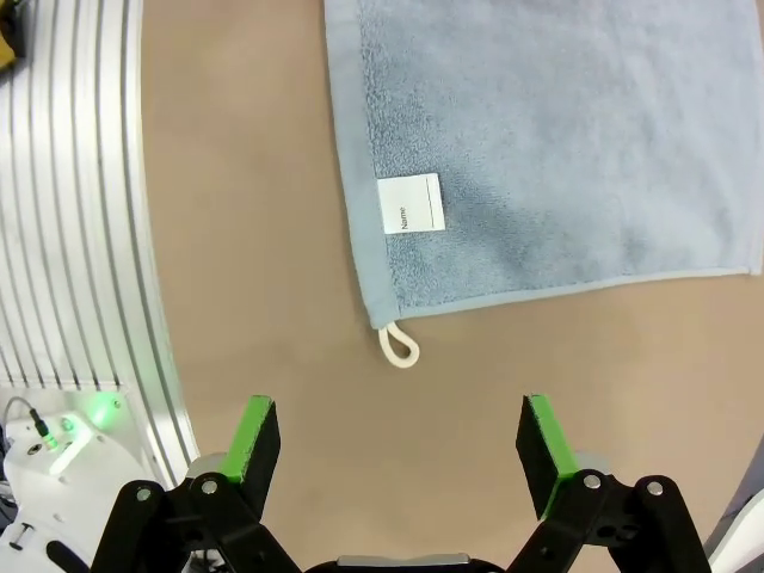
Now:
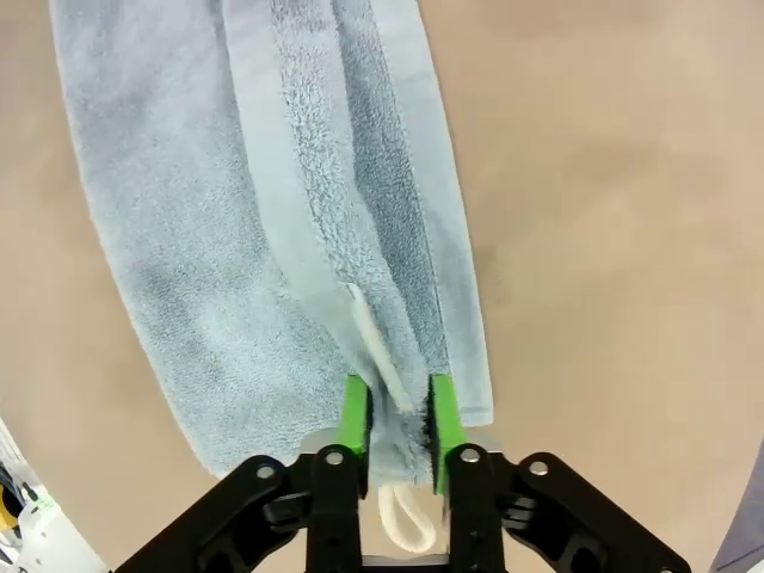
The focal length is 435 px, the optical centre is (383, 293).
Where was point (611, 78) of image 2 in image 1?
out of view
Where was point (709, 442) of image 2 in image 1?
out of view
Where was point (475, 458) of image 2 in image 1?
on the gripper
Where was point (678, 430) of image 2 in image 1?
out of view
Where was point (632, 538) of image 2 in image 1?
on the gripper
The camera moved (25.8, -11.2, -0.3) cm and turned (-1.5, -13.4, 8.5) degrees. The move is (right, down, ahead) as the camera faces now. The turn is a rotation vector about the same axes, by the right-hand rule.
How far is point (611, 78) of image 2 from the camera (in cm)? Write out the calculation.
Same point in image 1: out of view, so can't triangulate
Depth ≈ 15.2 cm
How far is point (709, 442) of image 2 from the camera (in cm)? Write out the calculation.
Same point in image 1: out of view, so can't triangulate
Depth ≈ 21.2 cm
